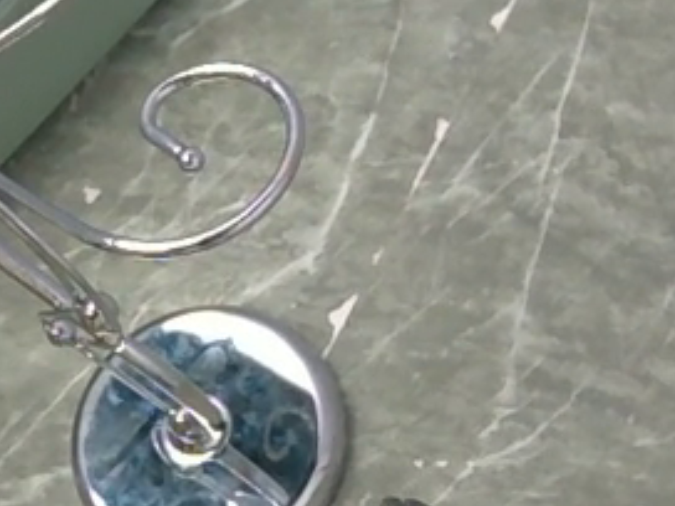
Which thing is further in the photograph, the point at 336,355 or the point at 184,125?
the point at 184,125

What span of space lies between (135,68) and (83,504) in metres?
0.287

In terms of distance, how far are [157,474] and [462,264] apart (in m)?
0.193

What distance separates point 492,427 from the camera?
547 mm

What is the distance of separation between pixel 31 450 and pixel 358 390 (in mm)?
186

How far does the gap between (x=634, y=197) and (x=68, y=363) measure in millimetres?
310

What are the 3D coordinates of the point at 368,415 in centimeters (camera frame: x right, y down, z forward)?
(1.4, 8.3, 56.1)

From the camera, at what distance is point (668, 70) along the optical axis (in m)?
0.621

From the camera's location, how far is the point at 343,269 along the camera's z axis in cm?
60.1

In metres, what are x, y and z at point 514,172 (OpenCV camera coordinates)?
(0.089, -0.040, 0.609)

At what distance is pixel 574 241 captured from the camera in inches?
23.04

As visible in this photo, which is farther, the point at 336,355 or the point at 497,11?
the point at 497,11

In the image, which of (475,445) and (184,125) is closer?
(475,445)

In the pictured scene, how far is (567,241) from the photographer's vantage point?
1.923 ft

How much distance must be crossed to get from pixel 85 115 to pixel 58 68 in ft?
0.125

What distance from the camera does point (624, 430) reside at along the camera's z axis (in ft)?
1.762

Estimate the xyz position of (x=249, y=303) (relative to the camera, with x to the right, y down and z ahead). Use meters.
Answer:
(-0.049, 0.028, 0.601)

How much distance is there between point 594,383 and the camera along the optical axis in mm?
550

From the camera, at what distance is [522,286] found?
0.578 metres

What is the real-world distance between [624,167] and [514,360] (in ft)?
0.384

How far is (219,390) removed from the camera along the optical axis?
560 millimetres
